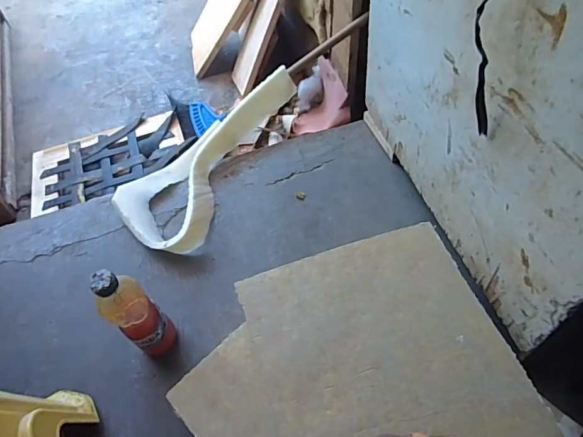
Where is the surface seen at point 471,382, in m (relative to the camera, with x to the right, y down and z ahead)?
(0.223, 0.202, 0.526)

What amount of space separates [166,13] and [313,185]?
1033 mm

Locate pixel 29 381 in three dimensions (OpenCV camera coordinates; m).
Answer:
(-0.415, 0.257, 0.674)

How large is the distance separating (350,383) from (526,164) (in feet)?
1.098

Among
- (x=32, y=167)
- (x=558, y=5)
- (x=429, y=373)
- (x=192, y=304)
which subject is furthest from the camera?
(x=32, y=167)

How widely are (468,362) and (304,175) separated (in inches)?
19.09

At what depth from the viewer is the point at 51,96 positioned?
4.248 feet

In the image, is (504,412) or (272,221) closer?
(504,412)

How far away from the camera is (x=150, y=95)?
1.274 m

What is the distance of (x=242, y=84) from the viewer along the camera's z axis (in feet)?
3.960

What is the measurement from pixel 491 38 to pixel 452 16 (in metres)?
0.086

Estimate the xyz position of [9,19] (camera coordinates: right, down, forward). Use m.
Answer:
(-1.021, -0.722, 1.543)

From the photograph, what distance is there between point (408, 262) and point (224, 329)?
32.5 centimetres

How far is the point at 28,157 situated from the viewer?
45.01 inches

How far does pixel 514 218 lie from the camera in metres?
0.538

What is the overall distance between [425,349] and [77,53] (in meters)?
1.442

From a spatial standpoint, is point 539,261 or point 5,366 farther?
point 5,366

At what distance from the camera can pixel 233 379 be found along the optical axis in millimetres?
598

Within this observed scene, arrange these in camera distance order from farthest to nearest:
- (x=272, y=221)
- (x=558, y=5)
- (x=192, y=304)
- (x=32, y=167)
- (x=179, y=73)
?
(x=179, y=73) → (x=32, y=167) → (x=272, y=221) → (x=192, y=304) → (x=558, y=5)

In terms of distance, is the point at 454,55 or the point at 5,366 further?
the point at 5,366

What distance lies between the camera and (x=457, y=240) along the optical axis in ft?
2.320

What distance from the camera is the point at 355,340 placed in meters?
0.562

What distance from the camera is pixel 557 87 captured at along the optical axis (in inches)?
16.27
